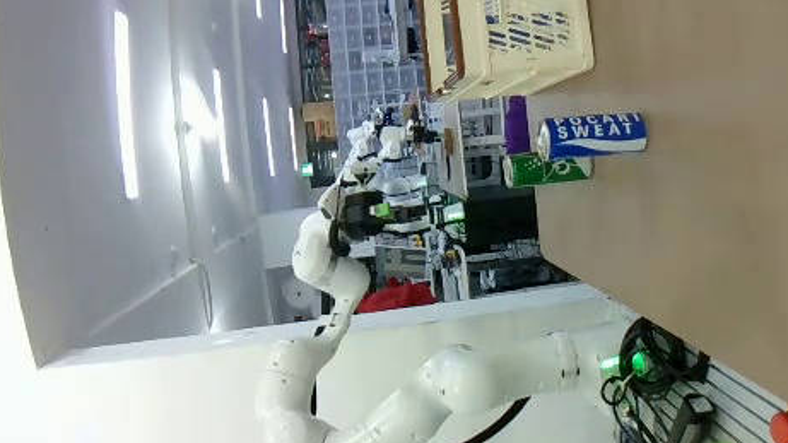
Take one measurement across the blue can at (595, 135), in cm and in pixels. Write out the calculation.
Actual size ≈ 13.7 cm
Opposite edges: (536, 140), (645, 131)
Apparent size = √((645 − 536)² + (140 − 131)²) = 109 px
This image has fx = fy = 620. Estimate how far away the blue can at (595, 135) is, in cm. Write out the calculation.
Distance from the camera = focal length × actual size / apparent size = 620 × 13.7 / 109 = 77.9 cm
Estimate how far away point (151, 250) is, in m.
3.152
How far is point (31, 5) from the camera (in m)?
1.996
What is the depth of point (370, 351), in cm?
197.7
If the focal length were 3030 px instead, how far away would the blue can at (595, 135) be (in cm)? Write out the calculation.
Distance from the camera = focal length × actual size / apparent size = 3030 × 13.7 / 109 = 380.8 cm
